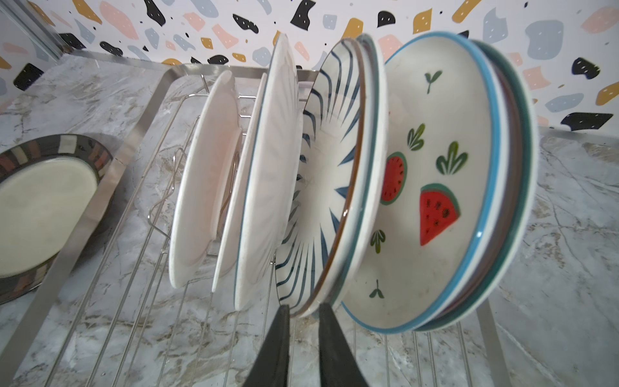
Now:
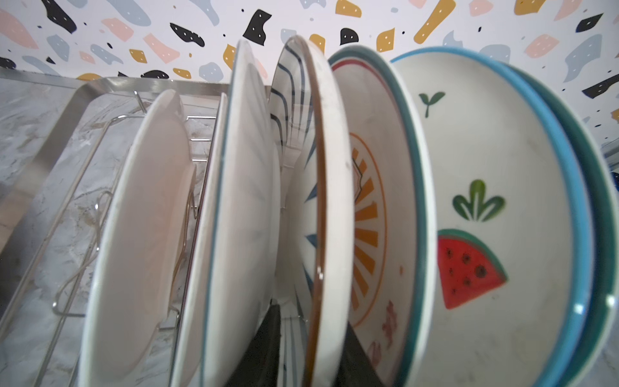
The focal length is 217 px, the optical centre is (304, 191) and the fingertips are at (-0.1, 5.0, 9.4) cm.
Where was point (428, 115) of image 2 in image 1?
[429, 92]
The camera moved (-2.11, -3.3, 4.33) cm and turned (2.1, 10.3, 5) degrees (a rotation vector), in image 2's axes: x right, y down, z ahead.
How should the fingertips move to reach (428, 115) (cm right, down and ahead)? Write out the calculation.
In image 1: (429, 92)
Lens distortion: small
Corrected for the turn = (429, 92) rotated by (-2.1, -10.3, -5) degrees = (372, 101)
Parallax in x = 372 - 428 = -56 px
Pixels from centre = 372 - 304 = 68 px
Depth = (focal length × move right - pixels from centre × move ahead) / parallax = (217 × (-2.11) - 68 × 4.33) / (-56) = (-457.87 - 294.44) / (-56) = -752.31 / (-56) = 13.4 cm
Right of the camera ≈ 7.7 cm
Down from the camera ≈ -4.4 cm
Offset = (right, down, depth) - fingertips = (7.7, -4.4, 13.4) - (-0.1, 5.0, 9.4) = (7.8, -9.4, 4.0) cm
Between the fingers? no
